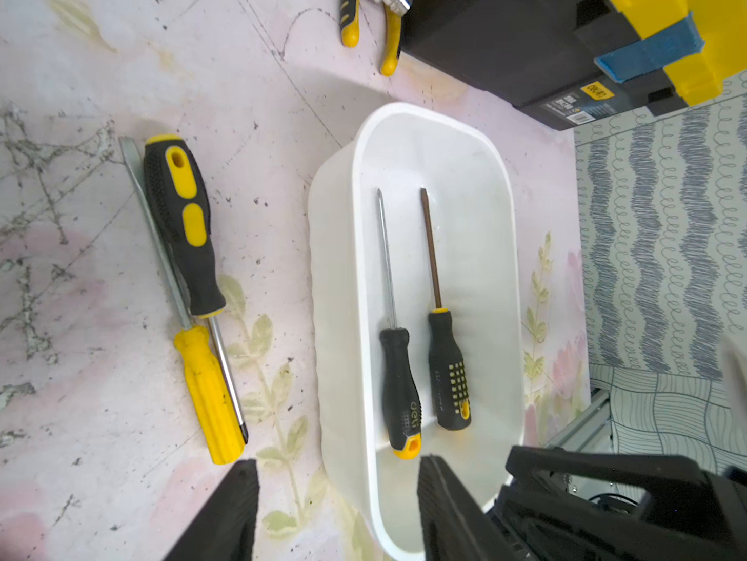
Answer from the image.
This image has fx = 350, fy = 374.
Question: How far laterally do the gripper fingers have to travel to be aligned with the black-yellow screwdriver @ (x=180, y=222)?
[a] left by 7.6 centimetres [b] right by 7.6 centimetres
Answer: [a]

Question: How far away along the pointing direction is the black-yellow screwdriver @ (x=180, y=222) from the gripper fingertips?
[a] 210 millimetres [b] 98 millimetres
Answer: [b]

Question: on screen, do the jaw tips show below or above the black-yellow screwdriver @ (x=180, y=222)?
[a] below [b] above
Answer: [a]

